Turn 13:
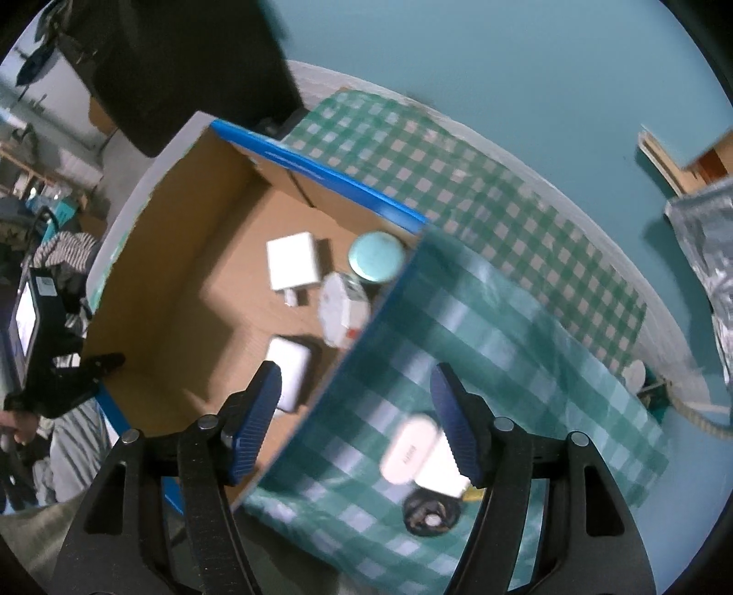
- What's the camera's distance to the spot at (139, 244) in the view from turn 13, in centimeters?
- 21.3 cm
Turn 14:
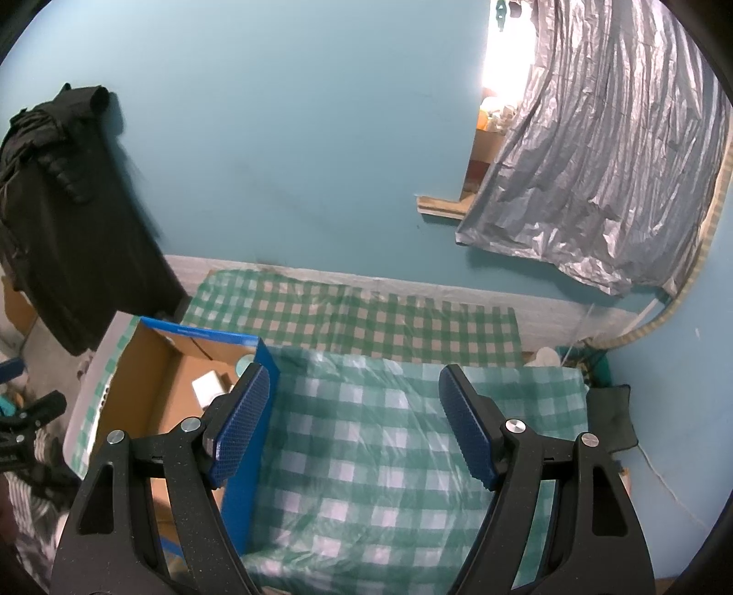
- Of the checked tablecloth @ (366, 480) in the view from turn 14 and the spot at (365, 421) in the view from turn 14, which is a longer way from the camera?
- the spot at (365, 421) in the view from turn 14
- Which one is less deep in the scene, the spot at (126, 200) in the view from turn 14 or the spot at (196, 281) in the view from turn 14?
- the spot at (126, 200) in the view from turn 14
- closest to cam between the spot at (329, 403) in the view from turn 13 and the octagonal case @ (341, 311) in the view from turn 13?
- the octagonal case @ (341, 311) in the view from turn 13
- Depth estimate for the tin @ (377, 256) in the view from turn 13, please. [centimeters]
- 21.3 cm
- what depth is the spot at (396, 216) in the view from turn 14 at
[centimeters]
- 71.2 cm
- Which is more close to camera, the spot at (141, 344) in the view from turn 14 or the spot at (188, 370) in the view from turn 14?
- the spot at (141, 344) in the view from turn 14
